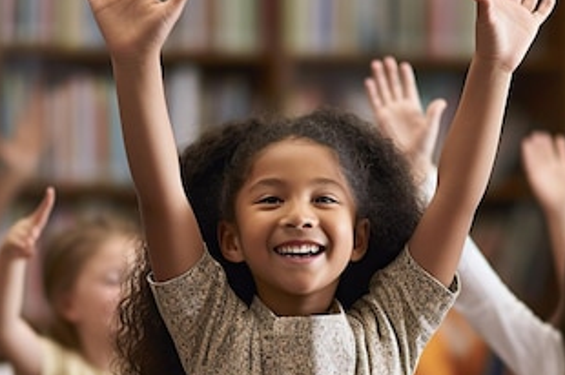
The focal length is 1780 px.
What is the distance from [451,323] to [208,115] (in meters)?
1.44

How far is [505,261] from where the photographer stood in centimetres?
601

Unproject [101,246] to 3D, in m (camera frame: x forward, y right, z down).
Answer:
(3.40, -0.35, 0.11)

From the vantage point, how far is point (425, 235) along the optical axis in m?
2.03

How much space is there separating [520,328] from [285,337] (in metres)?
0.98

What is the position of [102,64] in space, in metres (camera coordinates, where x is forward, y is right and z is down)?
(5.75, -0.58, -0.40)

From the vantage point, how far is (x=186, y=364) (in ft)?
6.66

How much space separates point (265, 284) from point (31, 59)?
12.5 feet

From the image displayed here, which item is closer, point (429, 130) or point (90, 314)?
point (429, 130)

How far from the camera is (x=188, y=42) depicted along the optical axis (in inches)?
222

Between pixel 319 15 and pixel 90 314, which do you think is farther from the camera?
pixel 319 15

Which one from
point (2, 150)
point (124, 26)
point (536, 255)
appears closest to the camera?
point (124, 26)

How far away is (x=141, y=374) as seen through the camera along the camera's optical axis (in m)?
2.15

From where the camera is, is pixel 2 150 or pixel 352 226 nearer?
pixel 352 226

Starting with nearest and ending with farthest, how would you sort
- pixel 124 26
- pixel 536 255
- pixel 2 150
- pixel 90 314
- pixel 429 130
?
pixel 124 26, pixel 429 130, pixel 90 314, pixel 2 150, pixel 536 255

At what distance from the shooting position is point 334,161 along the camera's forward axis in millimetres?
2083

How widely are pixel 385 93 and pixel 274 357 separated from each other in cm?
81

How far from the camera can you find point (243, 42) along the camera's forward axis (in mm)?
5712

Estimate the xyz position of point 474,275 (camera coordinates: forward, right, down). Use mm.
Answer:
(2849, 308, 142)

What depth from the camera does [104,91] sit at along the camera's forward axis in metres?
5.59

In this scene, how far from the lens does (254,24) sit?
18.8 ft

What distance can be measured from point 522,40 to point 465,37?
13.0ft

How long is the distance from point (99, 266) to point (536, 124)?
296 centimetres
